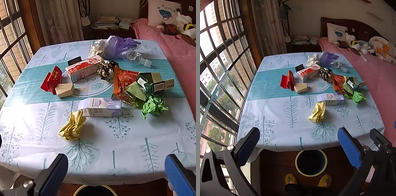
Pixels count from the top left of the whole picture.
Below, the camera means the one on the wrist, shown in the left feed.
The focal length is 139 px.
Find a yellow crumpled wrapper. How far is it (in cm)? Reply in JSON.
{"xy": [72, 128], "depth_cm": 30.8}
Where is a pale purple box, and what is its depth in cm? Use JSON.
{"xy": [101, 107], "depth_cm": 34.2}
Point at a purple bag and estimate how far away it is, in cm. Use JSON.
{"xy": [119, 46], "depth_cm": 47.4}
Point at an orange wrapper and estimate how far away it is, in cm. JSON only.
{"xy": [124, 84], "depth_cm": 38.7}
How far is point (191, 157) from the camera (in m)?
0.297
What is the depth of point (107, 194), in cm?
74.1
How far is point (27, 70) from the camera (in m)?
0.515
